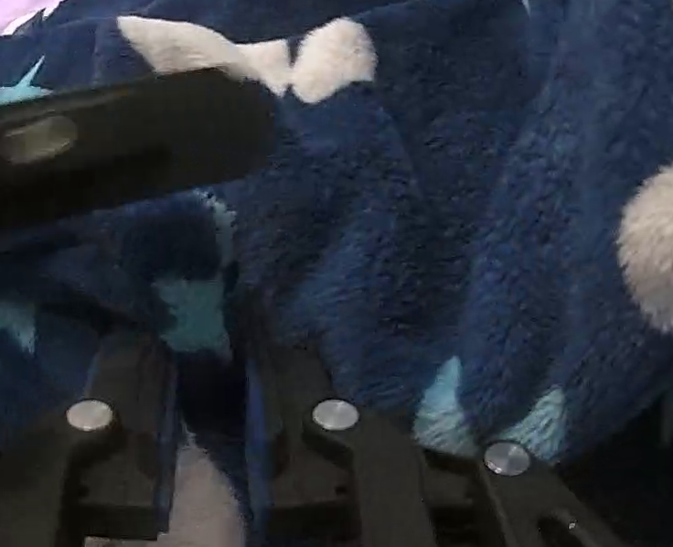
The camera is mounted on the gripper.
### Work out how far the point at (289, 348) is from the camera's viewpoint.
9.9cm.

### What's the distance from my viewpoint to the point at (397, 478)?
7.3cm.

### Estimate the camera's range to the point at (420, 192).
11.3cm.

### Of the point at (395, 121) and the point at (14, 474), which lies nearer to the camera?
The point at (14, 474).

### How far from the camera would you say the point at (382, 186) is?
11.3cm.

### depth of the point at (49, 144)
6.3cm.

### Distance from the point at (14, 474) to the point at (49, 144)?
4.4cm.

